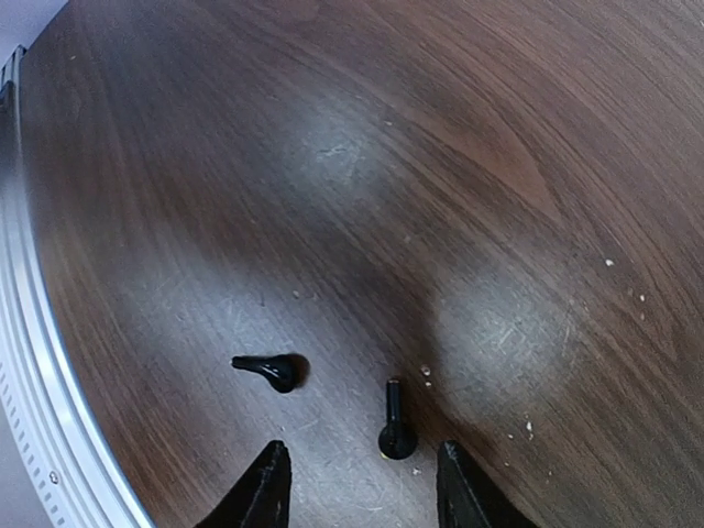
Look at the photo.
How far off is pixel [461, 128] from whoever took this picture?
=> 158 millimeters
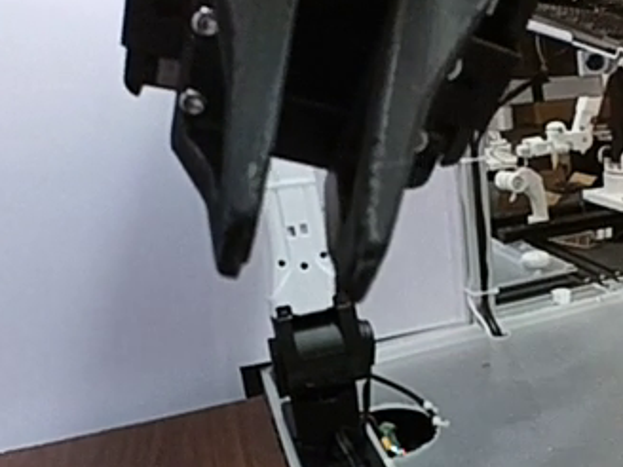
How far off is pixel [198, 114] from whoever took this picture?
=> 148 millimeters
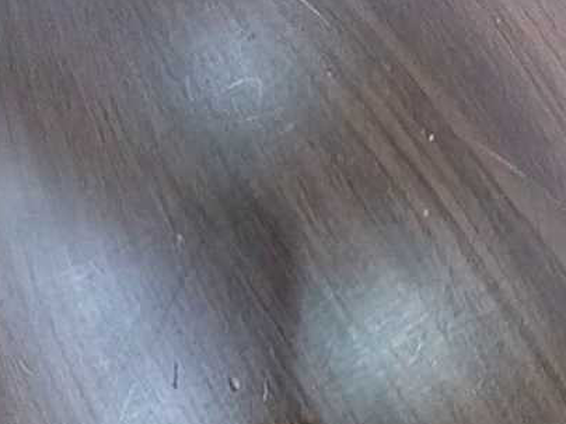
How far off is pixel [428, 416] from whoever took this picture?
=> 118 millimeters
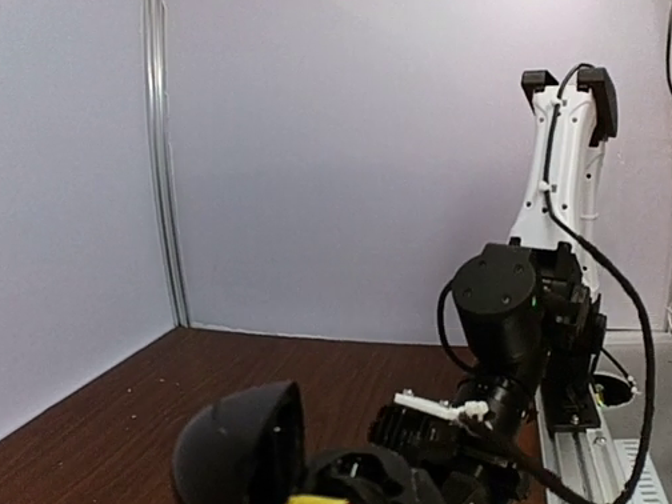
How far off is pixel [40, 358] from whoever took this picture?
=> 612 millimeters
